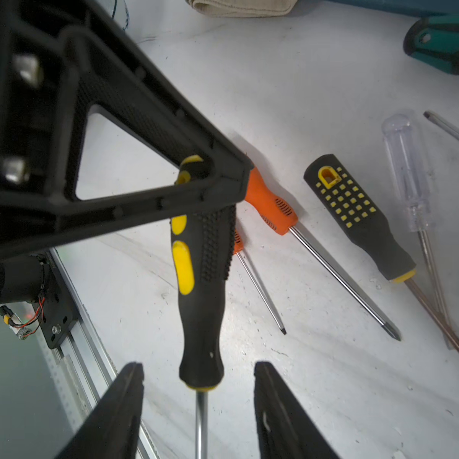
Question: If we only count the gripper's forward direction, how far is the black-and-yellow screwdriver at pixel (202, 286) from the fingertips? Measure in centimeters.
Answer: 1.6 cm

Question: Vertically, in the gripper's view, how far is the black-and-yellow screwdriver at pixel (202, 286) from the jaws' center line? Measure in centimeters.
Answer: 2.6 cm up

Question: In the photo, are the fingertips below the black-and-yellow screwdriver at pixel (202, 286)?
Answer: yes

